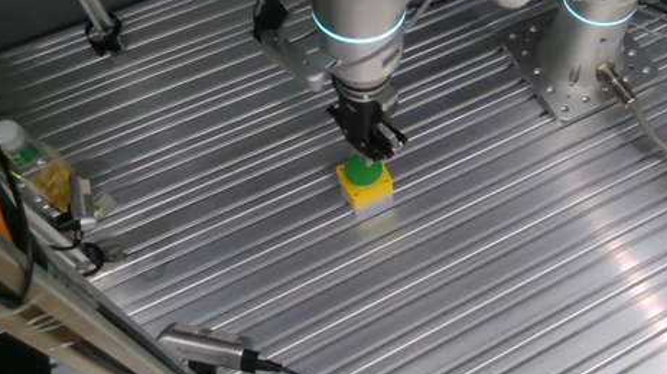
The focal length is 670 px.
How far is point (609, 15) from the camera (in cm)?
106.3
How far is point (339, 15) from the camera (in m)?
0.660
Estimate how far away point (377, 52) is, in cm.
71.5
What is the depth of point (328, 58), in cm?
73.8
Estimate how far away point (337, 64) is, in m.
0.734
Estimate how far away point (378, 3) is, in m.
0.652
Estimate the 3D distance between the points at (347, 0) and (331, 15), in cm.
3.3
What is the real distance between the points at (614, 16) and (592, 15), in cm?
3.4
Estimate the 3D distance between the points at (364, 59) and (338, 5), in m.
0.083
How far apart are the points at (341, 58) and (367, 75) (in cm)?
3.8
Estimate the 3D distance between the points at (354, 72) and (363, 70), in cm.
1.2
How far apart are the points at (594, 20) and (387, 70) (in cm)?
47.3
